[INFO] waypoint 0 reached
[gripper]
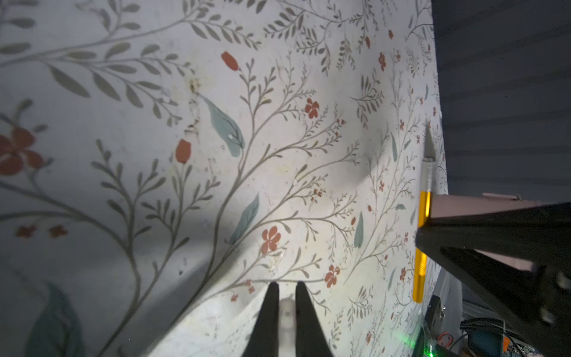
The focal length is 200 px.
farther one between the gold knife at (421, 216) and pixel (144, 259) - The gold knife at (421, 216).
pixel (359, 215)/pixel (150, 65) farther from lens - Pixel (359, 215).
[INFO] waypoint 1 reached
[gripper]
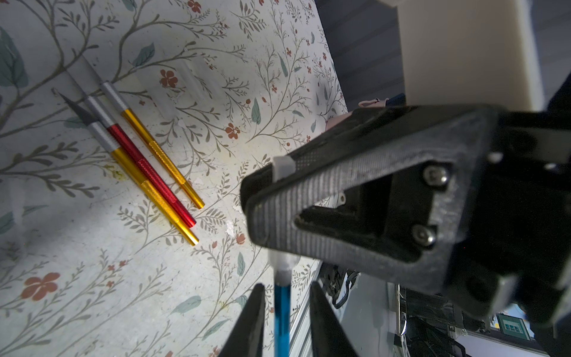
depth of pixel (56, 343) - 0.115 metres.
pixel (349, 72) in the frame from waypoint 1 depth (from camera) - 0.521 metres.
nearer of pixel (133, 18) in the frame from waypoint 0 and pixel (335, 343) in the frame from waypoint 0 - Pixel (133, 18) in the frame from waypoint 0.
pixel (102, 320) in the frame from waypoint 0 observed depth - 0.074 metres.
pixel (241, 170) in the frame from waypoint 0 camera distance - 0.110 metres.
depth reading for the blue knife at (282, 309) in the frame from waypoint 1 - 0.080 metres.
